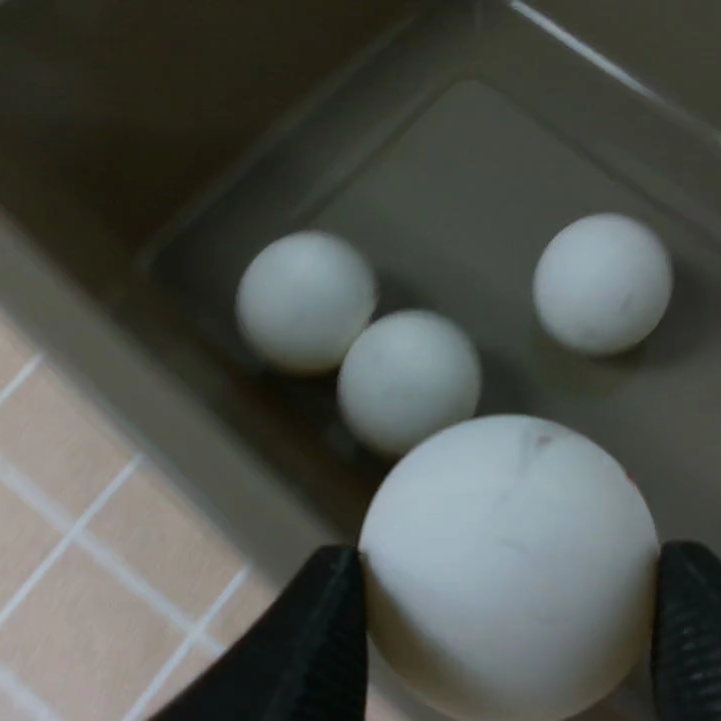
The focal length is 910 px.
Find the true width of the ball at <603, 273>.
3.9 centimeters.

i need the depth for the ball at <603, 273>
25.7 centimeters.

